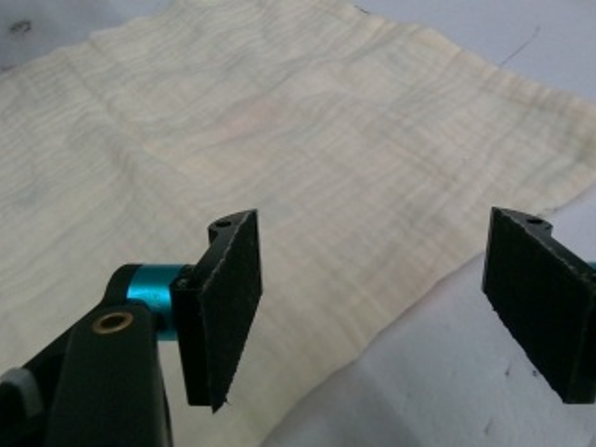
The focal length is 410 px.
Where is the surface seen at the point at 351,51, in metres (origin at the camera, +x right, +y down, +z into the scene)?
(0.032, -0.102, 0.237)

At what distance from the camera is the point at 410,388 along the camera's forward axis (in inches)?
5.04

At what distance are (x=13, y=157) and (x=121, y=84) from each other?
7.2 cm

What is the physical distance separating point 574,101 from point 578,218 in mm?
71

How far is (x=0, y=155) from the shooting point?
0.775ft

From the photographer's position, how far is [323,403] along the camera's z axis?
131 millimetres

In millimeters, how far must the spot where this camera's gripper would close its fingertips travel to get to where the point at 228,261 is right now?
46

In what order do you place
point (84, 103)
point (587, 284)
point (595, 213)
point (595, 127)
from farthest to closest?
point (84, 103) → point (595, 127) → point (595, 213) → point (587, 284)

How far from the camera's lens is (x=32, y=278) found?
18.3 cm

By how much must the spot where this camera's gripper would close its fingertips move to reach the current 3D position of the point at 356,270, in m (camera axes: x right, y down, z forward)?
(0.005, 0.012, 0.044)

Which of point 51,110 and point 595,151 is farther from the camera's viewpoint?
point 51,110

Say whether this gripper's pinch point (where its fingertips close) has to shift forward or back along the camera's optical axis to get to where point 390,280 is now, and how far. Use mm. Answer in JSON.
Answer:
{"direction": "forward", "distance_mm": 39}

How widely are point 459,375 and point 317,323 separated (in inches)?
2.00

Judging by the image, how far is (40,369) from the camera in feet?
0.204

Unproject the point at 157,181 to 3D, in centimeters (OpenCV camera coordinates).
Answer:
(-6.8, -2.0, 20.3)

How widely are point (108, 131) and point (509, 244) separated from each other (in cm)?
21.8

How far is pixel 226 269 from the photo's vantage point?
0.077 m

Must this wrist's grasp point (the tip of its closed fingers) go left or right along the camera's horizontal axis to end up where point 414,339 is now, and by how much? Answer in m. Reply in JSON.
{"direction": "right", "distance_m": 0.022}

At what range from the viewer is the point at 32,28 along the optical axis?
1.051 ft

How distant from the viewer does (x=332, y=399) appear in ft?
0.431

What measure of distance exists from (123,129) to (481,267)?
0.197 meters

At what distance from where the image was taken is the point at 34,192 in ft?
0.702

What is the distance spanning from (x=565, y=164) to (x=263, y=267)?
136 millimetres

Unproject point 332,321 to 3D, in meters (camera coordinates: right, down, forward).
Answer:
(0.013, 0.035, 0.146)

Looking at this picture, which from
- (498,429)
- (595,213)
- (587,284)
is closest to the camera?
(587,284)

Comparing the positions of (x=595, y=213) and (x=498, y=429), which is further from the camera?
(x=595, y=213)

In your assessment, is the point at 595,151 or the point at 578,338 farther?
the point at 595,151
